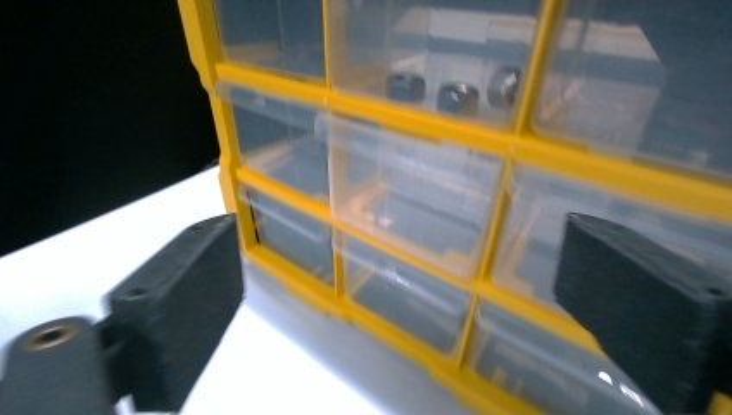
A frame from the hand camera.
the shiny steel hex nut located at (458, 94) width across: 2 centimeters.
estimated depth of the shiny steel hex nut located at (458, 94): 19 centimeters.
